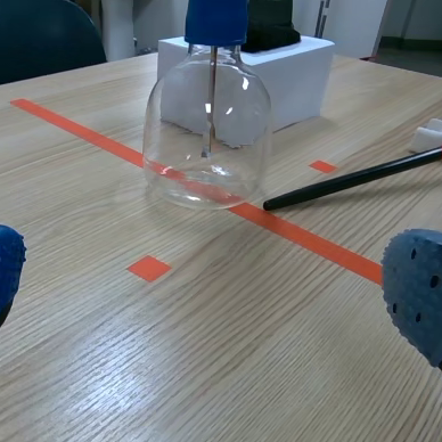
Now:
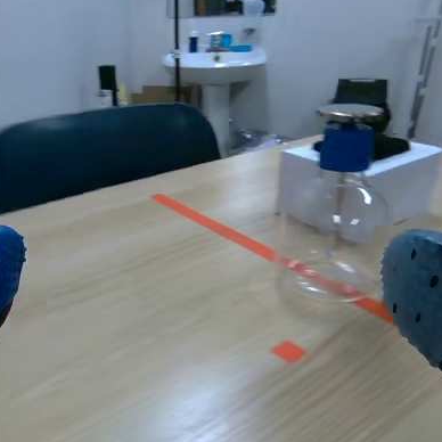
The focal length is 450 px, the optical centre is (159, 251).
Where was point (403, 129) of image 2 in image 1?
hidden
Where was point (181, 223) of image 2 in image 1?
[43, 130]
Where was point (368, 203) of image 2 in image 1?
[245, 89]
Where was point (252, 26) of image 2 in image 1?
out of view
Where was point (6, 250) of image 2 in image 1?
on the gripper
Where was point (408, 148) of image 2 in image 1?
[298, 41]
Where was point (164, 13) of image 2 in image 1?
out of view
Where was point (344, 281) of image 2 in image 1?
[220, 187]
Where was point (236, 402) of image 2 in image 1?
[75, 333]
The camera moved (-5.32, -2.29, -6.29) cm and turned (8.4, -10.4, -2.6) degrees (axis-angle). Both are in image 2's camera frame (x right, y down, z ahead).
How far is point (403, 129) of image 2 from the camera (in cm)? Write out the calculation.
In image 1: hidden, so can't triangulate
Depth by eye ≈ 238.9 cm
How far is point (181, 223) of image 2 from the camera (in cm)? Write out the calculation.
In image 1: (43, 130)
Lens distortion: small
Without the rotation = (43, 130) rotated by (-8.4, 10.4, 2.6) degrees = (133, 198)
Shift in x = 133 - 181 = -48 px
Pixels from centre = 133 - 159 = -26 px
Depth = (focal length · move right - pixels from centre · move ahead) / shift = (450 · (-5.32) - (-26) · (-6.29)) / (-48) = (-2394 - 163.54) / (-48) = -2557.54 / (-48) = 53.3 cm
